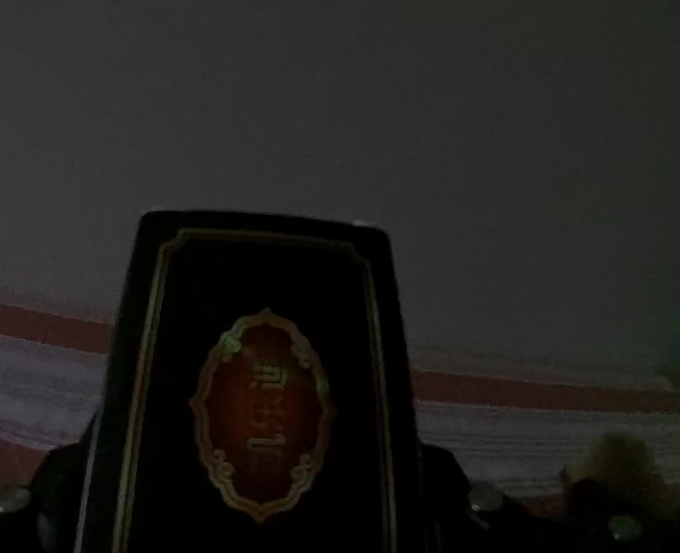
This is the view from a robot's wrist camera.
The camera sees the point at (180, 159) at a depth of 40.2 centimeters.
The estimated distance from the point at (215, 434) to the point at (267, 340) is 2.1 centimeters.
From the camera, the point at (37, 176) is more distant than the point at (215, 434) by 29.6 centimeters.
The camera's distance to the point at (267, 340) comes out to 9.2 centimeters.
